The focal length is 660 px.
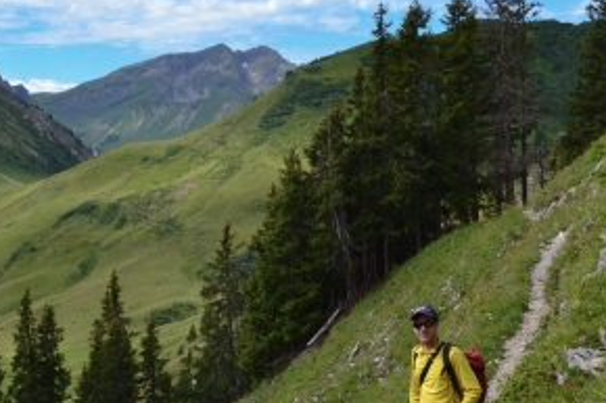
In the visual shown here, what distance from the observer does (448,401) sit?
8339 mm

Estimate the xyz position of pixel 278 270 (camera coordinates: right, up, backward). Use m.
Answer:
(-1.44, -4.39, -42.84)

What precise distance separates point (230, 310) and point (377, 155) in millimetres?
20796

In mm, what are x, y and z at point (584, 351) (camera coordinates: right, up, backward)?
(5179, -2756, -11906)

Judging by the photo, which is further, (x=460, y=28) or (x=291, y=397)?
(x=460, y=28)

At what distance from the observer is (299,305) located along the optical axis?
4165cm

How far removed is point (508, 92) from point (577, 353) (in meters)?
30.7

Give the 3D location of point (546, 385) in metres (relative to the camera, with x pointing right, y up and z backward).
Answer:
(4.43, -3.32, -11.82)

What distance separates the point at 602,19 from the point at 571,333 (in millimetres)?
38581

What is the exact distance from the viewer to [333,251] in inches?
1658

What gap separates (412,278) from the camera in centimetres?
3542

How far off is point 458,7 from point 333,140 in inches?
471

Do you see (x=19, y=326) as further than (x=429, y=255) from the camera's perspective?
Yes

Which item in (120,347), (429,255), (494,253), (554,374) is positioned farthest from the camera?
(120,347)

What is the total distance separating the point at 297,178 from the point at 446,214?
10.6 meters

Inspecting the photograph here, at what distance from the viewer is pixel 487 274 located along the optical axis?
26.0m

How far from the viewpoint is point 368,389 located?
24225 mm

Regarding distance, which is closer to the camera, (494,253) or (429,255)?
(494,253)

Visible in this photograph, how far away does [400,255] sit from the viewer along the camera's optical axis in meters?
46.4

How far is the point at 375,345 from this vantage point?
2851 cm

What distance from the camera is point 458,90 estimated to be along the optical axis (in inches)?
1621

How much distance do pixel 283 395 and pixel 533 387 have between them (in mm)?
22155

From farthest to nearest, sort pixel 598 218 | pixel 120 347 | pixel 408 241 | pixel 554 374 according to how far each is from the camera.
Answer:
pixel 120 347
pixel 408 241
pixel 598 218
pixel 554 374
